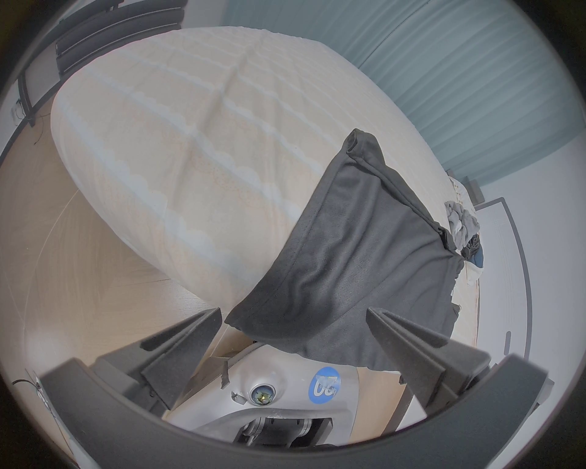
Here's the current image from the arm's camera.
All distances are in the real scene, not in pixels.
the spot at 190,302 distance from the spot at 227,330 - 151 mm.
the spot at 299,292-to-spot at 311,216 depth gap - 22 mm.
est. distance the spot at 303,292 to the spot at 193,249 - 99 mm.
